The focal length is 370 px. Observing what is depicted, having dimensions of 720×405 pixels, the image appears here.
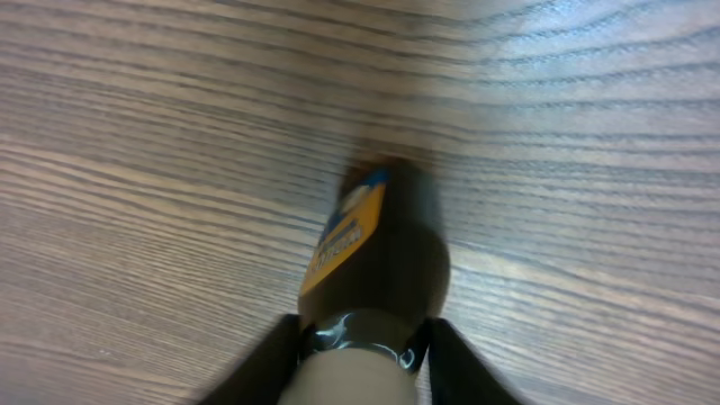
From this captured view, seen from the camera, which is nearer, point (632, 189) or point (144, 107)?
point (632, 189)

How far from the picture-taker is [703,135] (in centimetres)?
12.7

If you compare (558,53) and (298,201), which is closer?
(558,53)

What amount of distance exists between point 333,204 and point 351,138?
3.3cm

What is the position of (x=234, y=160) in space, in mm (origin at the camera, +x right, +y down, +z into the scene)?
(-59, -20, 170)

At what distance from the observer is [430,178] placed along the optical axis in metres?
0.154

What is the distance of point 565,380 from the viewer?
18.8 cm

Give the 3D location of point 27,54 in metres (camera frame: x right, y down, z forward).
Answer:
(-0.154, -0.069, 0.167)

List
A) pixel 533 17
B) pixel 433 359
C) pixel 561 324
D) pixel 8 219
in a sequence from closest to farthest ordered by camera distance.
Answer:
pixel 433 359 → pixel 533 17 → pixel 561 324 → pixel 8 219

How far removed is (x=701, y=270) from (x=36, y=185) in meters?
0.328

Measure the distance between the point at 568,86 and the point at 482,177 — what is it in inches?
1.75

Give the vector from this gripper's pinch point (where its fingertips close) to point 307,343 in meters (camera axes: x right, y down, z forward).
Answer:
(-0.011, -0.002, -0.013)

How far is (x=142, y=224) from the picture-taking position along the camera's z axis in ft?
0.652

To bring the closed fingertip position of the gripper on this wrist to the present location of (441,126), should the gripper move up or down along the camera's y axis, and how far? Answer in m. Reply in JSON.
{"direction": "up", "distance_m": 0.064}

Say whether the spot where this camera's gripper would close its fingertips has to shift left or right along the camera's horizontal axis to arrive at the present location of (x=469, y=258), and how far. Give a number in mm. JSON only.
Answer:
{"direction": "right", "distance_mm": 50}

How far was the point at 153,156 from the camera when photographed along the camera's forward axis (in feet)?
0.583

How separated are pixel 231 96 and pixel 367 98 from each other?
0.059 m

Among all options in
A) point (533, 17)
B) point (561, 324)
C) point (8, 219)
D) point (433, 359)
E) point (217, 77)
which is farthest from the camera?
point (8, 219)

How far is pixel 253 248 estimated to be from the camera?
19.0cm

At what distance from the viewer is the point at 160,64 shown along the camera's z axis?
156 millimetres

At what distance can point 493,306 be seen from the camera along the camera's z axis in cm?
17.7

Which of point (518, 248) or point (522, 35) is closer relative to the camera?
point (522, 35)

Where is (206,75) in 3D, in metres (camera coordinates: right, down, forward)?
(-0.066, -0.054, 0.154)

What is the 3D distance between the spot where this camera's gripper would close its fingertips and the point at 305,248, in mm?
93

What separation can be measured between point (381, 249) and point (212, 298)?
154mm

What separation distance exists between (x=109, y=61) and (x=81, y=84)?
0.022 metres

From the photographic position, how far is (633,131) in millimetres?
131
